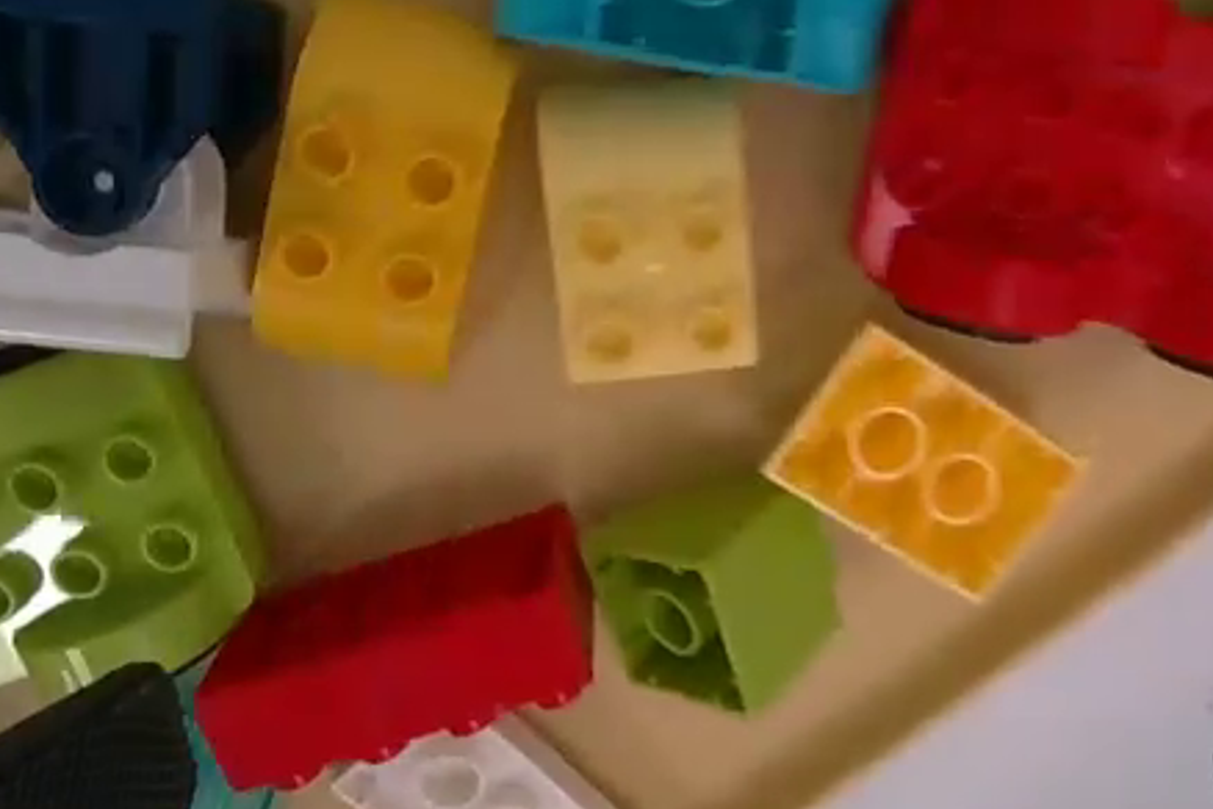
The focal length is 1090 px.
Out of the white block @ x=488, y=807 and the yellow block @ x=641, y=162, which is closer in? the yellow block
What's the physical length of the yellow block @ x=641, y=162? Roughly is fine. 5 cm
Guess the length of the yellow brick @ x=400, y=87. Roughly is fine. 6 cm
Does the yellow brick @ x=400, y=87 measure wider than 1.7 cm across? yes
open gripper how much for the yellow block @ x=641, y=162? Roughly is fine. 3 cm
